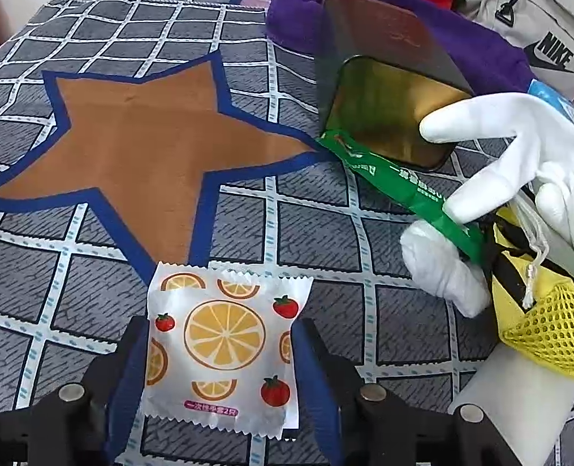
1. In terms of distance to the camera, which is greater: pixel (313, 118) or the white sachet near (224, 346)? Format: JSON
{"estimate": "pixel (313, 118)"}
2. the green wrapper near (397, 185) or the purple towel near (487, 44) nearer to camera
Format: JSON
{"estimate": "green wrapper"}
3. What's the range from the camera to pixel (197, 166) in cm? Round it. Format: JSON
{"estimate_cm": 16}
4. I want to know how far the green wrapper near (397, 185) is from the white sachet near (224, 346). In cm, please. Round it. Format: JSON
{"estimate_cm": 9}
